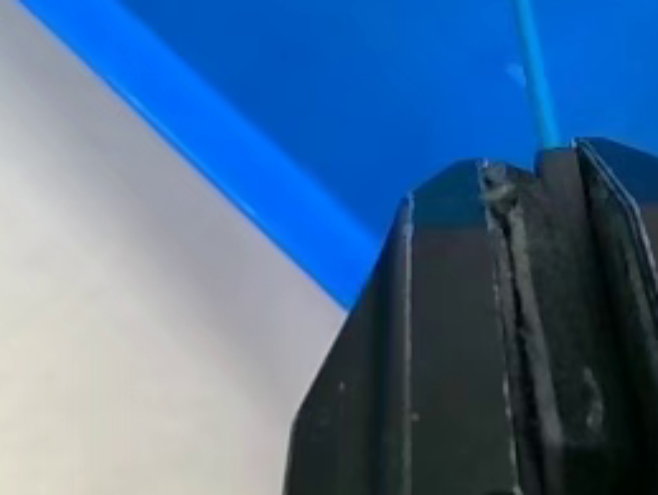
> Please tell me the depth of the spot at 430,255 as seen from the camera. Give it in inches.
2.8 in
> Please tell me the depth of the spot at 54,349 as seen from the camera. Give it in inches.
8.6 in
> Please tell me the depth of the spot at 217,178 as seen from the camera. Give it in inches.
6.0 in
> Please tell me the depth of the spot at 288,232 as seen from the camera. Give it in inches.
5.8 in
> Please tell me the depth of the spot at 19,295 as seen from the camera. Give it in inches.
8.7 in
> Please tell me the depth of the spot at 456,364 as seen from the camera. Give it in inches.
2.4 in
